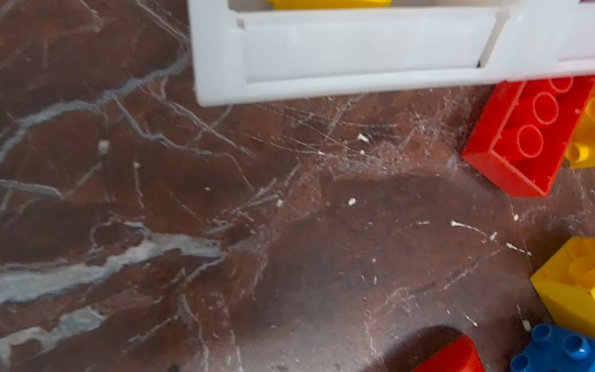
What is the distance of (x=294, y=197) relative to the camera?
0.169m

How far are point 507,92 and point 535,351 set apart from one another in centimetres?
10.5

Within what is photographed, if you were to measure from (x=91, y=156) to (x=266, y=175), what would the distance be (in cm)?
6.4

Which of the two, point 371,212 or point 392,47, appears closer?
point 392,47

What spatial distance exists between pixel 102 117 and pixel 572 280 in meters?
0.197

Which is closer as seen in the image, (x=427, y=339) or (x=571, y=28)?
(x=571, y=28)

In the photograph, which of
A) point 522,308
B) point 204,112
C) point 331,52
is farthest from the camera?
point 522,308

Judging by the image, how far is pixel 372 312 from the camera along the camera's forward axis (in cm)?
17.5

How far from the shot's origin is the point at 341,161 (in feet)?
0.572

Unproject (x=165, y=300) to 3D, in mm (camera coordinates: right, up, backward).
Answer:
(-48, -39, -156)

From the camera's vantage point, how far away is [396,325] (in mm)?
177

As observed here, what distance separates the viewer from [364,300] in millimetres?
174

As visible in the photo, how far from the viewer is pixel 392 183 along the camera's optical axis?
0.588 feet

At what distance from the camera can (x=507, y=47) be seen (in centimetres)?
14.8

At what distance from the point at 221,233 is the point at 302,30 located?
77 millimetres

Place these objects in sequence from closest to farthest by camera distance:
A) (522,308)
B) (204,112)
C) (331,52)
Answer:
(331,52), (204,112), (522,308)

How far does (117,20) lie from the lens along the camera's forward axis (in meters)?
0.155

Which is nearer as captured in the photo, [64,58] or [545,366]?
[64,58]

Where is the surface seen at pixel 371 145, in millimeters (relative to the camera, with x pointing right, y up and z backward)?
(32, 16, -178)

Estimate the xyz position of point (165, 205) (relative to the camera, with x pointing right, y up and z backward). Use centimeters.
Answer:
(-4.9, -0.6, -15.7)

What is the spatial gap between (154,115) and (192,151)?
0.019m

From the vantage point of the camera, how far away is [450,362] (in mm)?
171

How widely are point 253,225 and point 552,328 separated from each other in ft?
0.440
